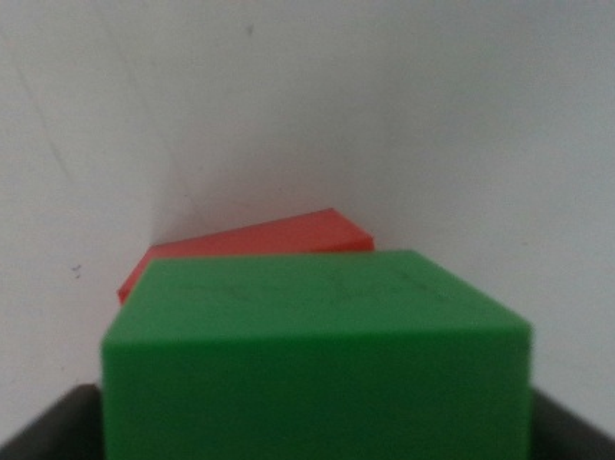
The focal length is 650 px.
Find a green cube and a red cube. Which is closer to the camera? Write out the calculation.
Green cube: pixel (316, 387), depth ≈ 9.2 cm
Red cube: pixel (244, 240), depth ≈ 16.5 cm
Comparison: 9.2 < 16.5
Answer: green cube
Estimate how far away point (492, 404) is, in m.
0.096
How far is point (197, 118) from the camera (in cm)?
16.8
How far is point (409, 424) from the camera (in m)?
0.094
